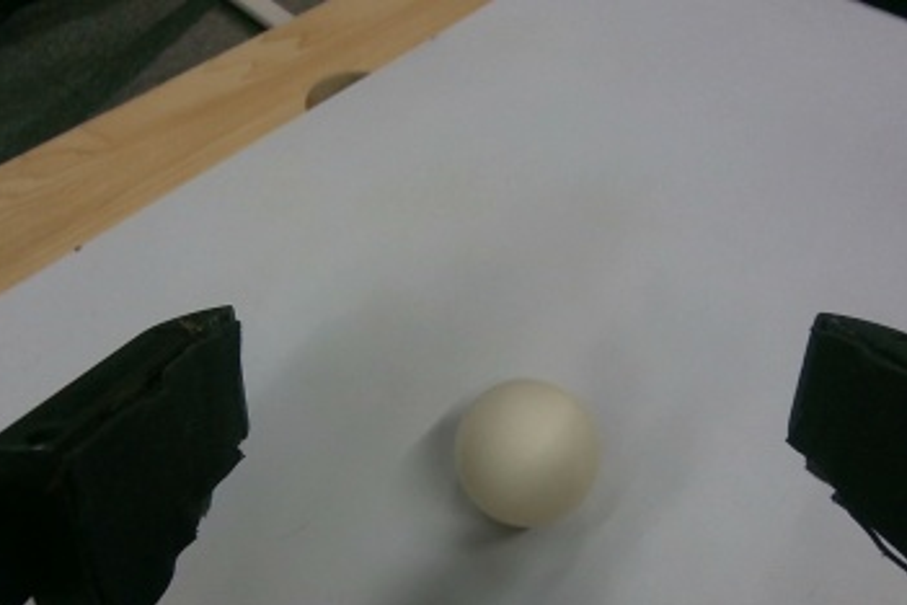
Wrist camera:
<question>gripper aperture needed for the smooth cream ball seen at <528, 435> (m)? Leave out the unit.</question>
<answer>0.038</answer>
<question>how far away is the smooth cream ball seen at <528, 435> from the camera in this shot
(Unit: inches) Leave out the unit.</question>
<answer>5.5</answer>
